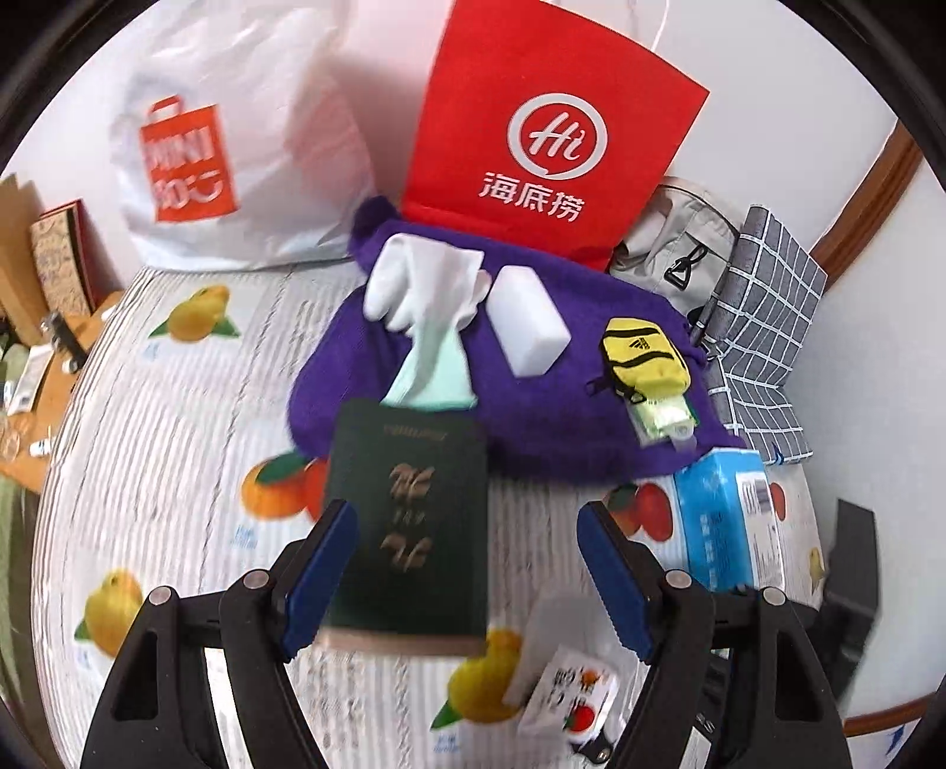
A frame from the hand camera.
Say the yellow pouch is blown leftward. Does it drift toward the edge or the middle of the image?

the middle

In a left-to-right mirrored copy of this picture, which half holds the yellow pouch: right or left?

left

